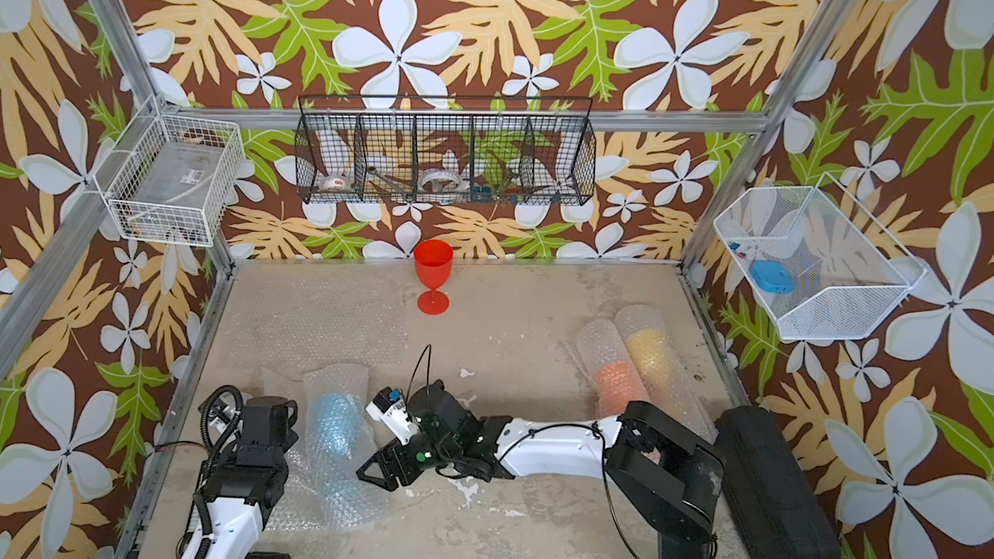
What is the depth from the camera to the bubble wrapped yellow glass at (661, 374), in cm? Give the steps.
Edges: (638, 384), (684, 363)
Actual size ≈ 9.5 cm
Size in pixels = √((684 − 638)² + (384 − 363)²) = 51 px
Focal length ≈ 480 px
Distance from the camera = focal length × actual size / size in pixels = 480 × 9.5 / 51 = 89.4 cm
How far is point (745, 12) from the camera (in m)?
0.813
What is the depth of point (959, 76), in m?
0.614
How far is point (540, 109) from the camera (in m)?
0.951
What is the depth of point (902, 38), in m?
0.695
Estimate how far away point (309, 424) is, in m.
0.864
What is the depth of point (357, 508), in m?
0.786
